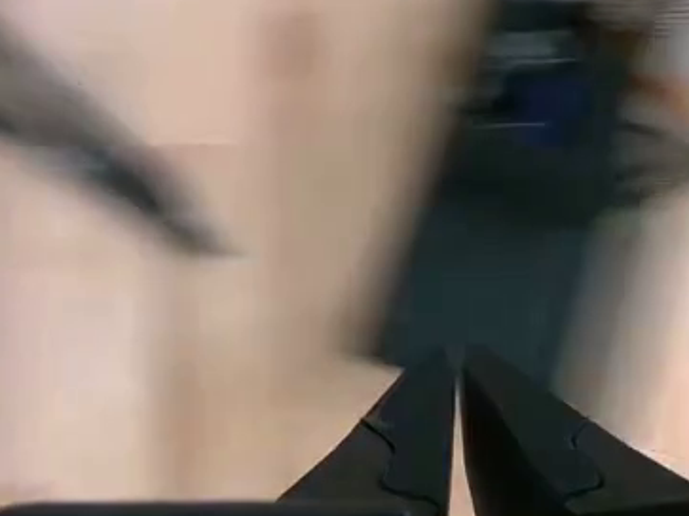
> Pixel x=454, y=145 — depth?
291 millimetres
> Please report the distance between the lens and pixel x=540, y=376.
285 millimetres
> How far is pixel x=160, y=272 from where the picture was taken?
264 millimetres
